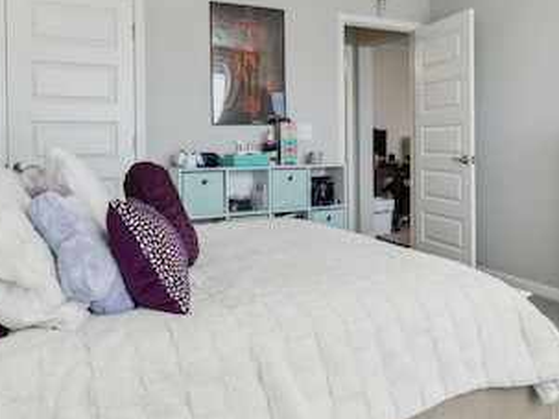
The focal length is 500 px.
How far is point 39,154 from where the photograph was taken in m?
3.22

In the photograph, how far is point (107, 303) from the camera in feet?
4.18

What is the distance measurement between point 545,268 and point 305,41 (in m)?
2.48

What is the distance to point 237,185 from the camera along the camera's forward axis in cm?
373

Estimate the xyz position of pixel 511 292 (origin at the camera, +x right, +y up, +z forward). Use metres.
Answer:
(0.74, -0.26, 1.55)

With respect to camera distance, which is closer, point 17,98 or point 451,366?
point 451,366

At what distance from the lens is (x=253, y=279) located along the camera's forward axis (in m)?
1.53

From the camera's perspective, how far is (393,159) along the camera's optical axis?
7.14 meters

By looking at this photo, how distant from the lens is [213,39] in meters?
3.55

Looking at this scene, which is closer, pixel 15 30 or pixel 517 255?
pixel 15 30

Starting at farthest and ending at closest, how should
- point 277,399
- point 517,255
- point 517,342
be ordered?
point 517,255 > point 517,342 > point 277,399

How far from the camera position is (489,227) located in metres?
3.90

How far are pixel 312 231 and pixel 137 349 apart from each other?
124 centimetres

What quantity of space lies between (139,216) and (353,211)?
4.28 m

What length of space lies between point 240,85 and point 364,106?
2138 millimetres

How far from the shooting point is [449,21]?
360 cm

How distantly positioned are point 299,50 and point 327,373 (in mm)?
3067

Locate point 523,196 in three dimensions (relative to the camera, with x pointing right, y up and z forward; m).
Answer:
(1.83, 0.10, 3.56)

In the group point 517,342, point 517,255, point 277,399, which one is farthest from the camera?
point 517,255

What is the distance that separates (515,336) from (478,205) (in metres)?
2.70

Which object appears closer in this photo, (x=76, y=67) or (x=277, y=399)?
(x=277, y=399)

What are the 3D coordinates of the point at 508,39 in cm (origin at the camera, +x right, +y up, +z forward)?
(176, 130, 352)

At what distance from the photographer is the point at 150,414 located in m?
1.09
